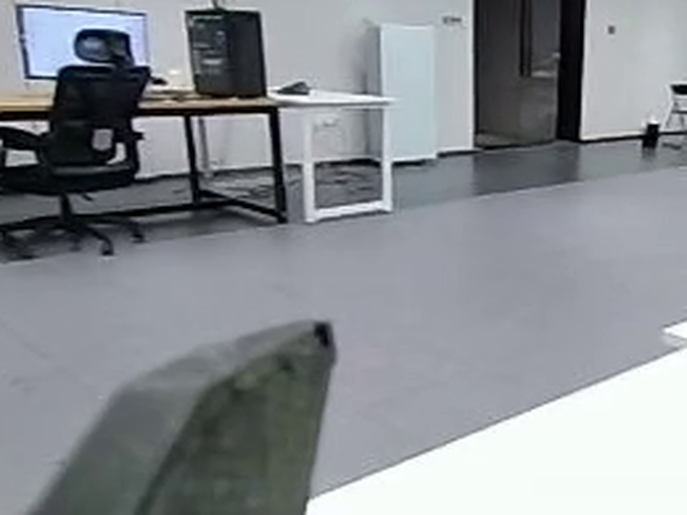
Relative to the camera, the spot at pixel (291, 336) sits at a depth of 9.2 centimetres.
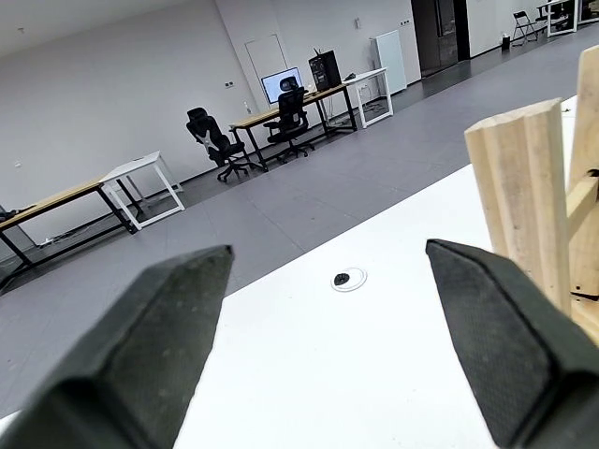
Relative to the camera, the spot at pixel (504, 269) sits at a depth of 6.6 centimetres.
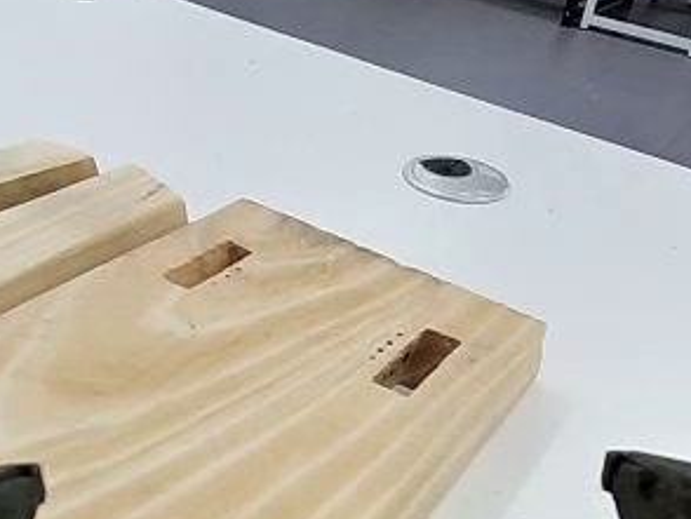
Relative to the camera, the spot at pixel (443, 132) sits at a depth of 42.7 centimetres.
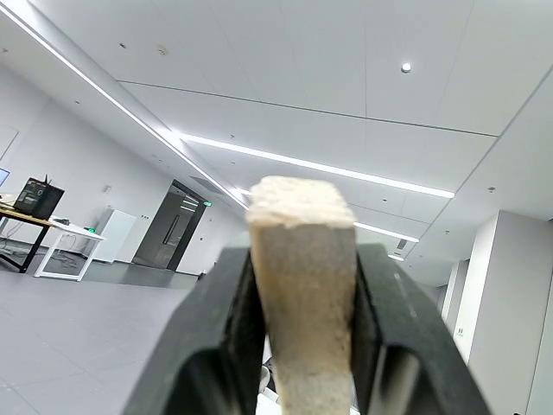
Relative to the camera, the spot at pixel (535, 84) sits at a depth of 161.0 centimetres.
